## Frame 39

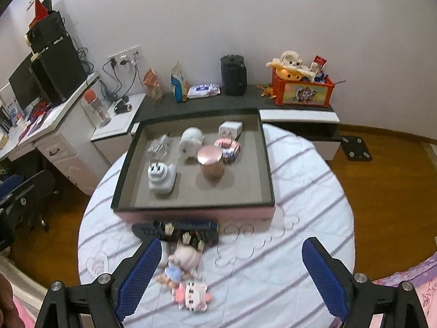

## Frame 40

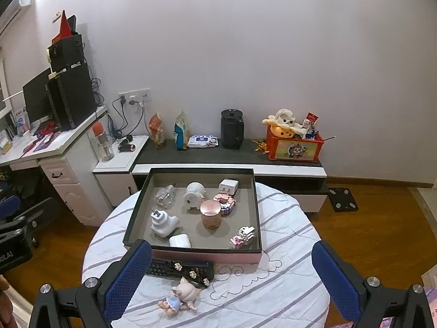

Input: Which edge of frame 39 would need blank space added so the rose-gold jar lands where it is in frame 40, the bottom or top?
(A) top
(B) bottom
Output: A
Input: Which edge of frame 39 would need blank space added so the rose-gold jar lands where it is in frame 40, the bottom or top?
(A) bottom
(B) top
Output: B
